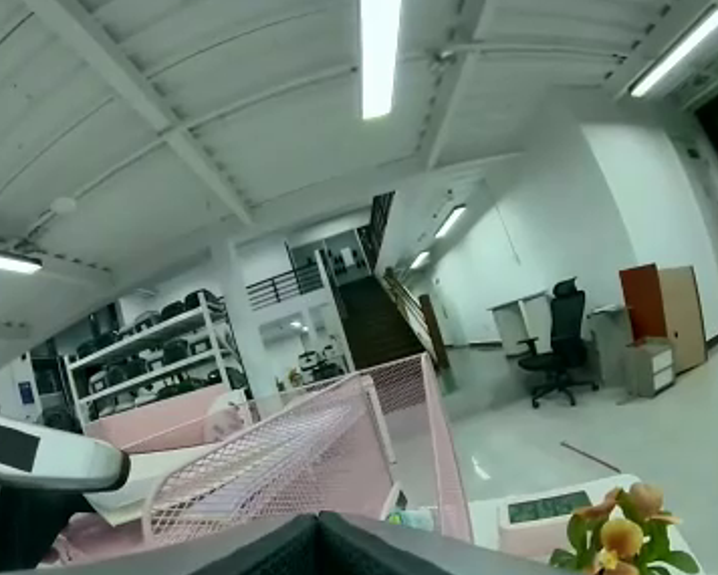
The spot at pixel (481, 438) sits 2.29 m from the camera.
The spot at pixel (343, 122) lies at a distance from the spot at pixel (230, 364) of about 2.41 m.
The spot at pixel (89, 307) lies at a distance from the spot at pixel (481, 438) of about 4.70 m.
Given the spot at pixel (418, 194) and the spot at pixel (281, 140), the farther one from the lens is the spot at pixel (418, 194).
Of the two, the spot at pixel (343, 122) and the spot at pixel (89, 307), the one nearest the camera is the spot at pixel (343, 122).
